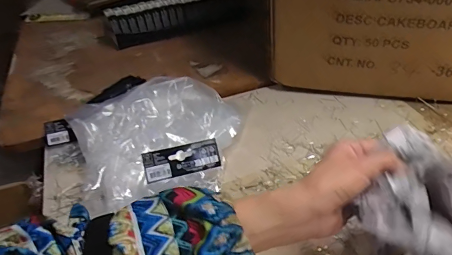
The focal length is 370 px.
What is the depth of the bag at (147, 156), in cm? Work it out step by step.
Opposite edges: (83, 156), (241, 121)
Real size ≈ 24.2 cm
Apparent size = √((241 − 83)² + (156 − 121)²) = 162 px
Depth = focal length × real size ÷ apparent size = 370 × 24.2 ÷ 162 = 55.3 cm
